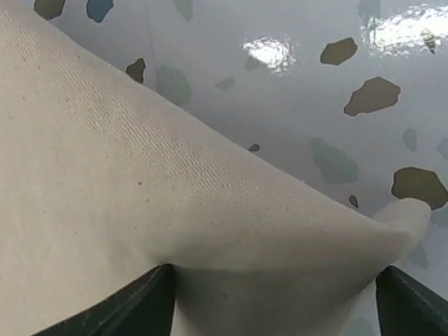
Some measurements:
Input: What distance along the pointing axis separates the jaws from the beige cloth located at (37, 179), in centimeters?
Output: 3.9 cm
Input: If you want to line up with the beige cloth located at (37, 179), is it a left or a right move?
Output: left
